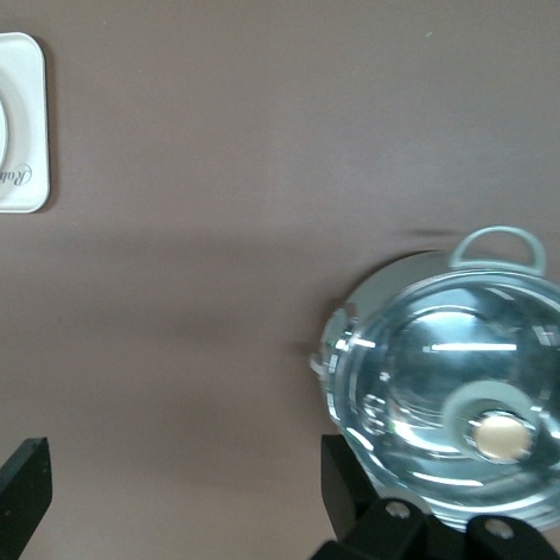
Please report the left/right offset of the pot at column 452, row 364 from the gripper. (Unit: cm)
Right: 26cm.

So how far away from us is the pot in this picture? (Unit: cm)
48cm.

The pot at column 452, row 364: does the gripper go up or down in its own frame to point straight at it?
Down.

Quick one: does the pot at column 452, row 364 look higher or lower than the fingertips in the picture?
Higher.

